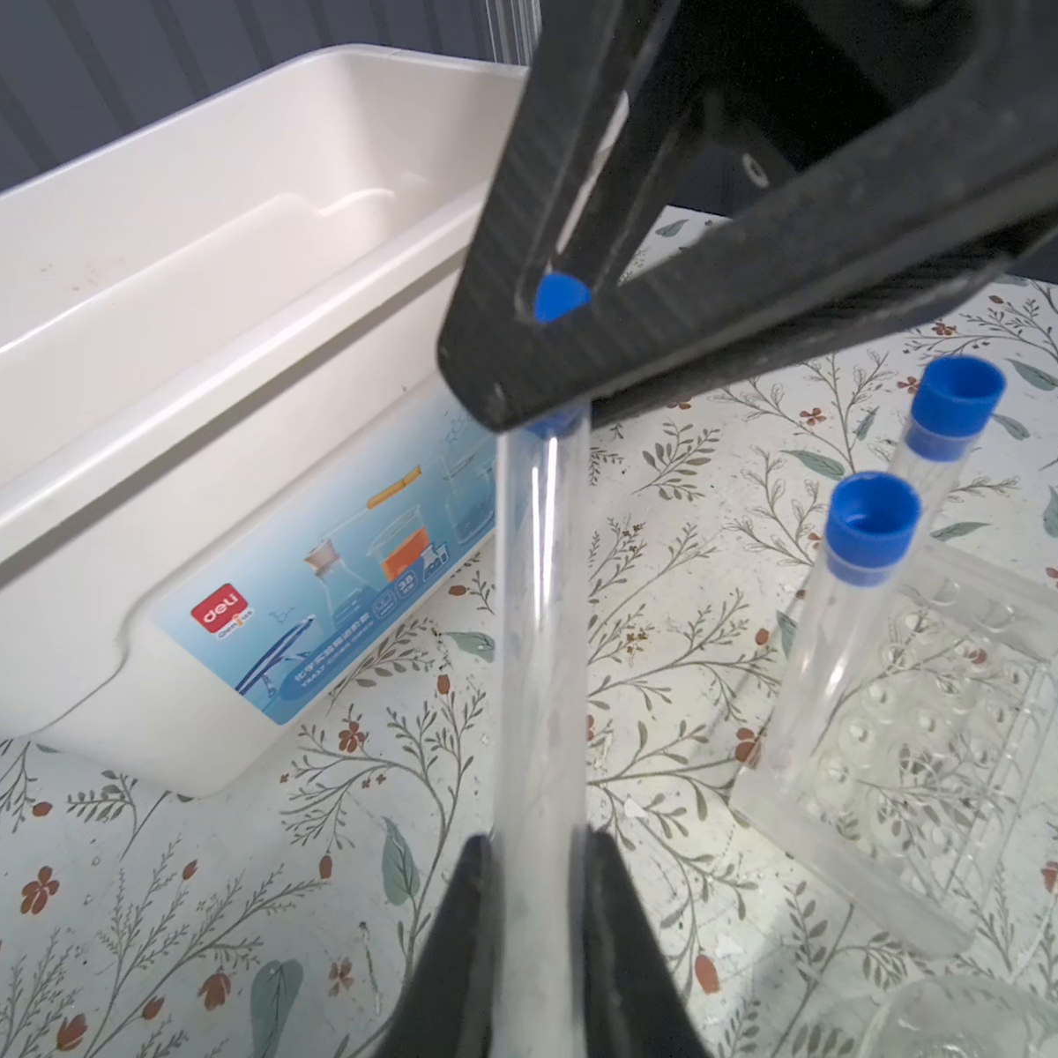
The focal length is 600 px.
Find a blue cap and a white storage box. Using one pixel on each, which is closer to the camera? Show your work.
Blue cap: pixel (873, 504), depth ≈ 11.7 cm
White storage box: pixel (9, 424), depth ≈ 30.4 cm
Comparison: 11.7 < 30.4
Closer: blue cap
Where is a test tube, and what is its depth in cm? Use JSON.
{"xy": [961, 387], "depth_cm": 12.9}
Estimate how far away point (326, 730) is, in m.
0.282
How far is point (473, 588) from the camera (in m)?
0.317
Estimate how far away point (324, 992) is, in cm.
22.0
